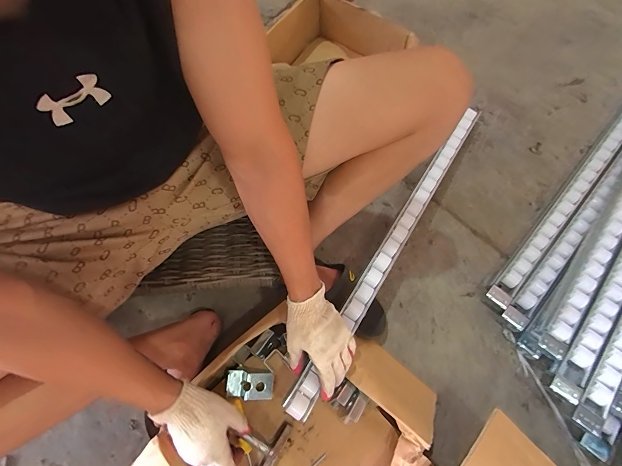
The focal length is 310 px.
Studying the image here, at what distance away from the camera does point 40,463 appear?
0.58 meters

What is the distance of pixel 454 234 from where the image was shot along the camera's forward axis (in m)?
0.71

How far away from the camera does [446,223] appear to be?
71.7 centimetres

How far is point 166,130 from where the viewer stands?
1.032ft

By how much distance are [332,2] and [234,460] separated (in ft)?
3.39

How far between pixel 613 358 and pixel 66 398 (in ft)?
2.92

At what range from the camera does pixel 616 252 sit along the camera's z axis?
0.62 metres

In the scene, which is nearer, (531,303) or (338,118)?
(338,118)

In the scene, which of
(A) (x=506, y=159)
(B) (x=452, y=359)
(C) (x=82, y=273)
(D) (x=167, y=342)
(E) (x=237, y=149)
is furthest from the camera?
(A) (x=506, y=159)

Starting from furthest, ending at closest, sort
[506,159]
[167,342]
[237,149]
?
[506,159], [167,342], [237,149]

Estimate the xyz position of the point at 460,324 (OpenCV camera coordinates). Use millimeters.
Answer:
(313, 192, 654)

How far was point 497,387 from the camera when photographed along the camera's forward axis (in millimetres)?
627

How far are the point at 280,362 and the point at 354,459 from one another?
0.674ft

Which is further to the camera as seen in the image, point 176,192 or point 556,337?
point 556,337

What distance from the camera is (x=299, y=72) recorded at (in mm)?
416

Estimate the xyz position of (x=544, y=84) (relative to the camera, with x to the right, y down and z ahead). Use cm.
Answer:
(64.3, -41.1, 85.8)

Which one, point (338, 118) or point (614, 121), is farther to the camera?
point (614, 121)

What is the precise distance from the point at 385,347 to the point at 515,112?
2.301 feet

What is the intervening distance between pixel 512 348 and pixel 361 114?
57.0 cm

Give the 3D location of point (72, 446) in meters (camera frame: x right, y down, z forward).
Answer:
(-0.450, 0.404, 0.589)

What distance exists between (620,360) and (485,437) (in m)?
0.30

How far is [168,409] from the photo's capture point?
1.362 ft

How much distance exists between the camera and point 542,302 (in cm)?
63.5
